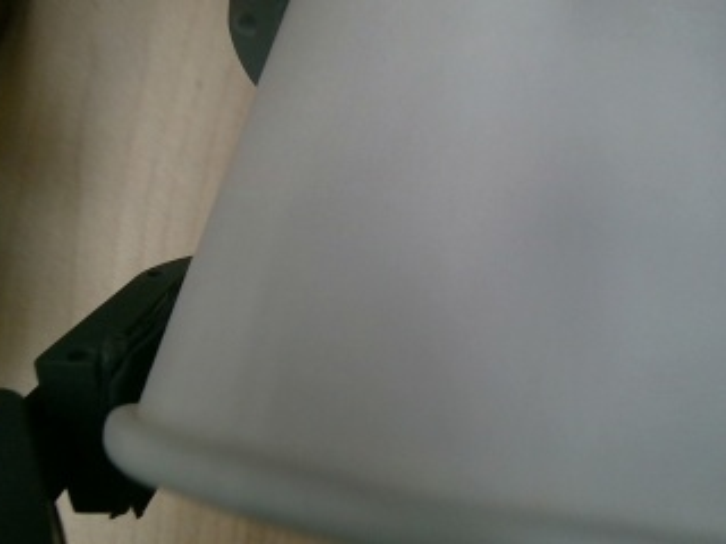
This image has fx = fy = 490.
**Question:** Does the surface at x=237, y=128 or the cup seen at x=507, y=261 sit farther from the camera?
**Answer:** surface at x=237, y=128

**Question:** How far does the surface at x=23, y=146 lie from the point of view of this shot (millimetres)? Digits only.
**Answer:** 153

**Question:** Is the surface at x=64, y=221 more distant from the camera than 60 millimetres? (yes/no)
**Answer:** yes

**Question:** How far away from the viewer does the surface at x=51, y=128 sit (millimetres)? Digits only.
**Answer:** 155

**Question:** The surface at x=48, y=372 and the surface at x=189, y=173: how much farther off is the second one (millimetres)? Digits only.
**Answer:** 94

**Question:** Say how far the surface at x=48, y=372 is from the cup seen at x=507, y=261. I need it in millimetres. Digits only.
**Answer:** 65

